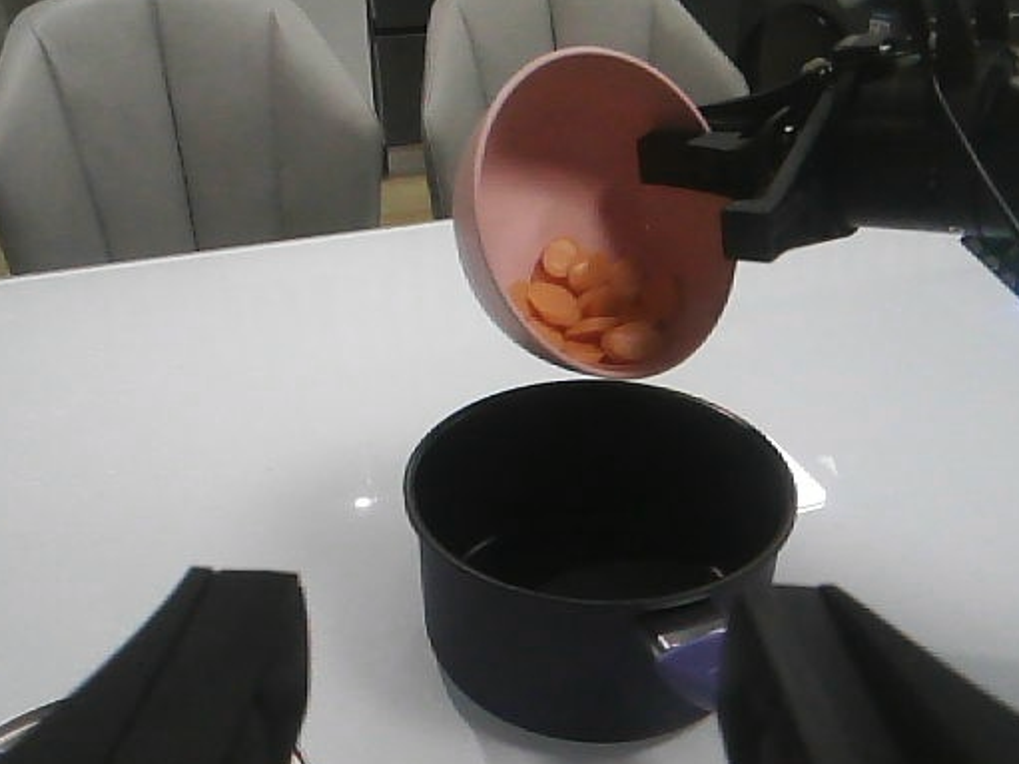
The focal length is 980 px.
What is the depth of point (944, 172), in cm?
33.0
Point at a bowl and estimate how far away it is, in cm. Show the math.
Location: (551, 156)
Edges: (575, 49), (605, 376)
Span in pixels = sqrt((605 - 575)**2 + (376 - 49)**2) = 328 px
Physical span ~ 12.7 cm
Depth = focal length * physical span / span in pixels = 980 * 12.7 / 328 = 37.9 cm
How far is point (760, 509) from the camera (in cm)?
43.4
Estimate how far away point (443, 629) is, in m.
0.42
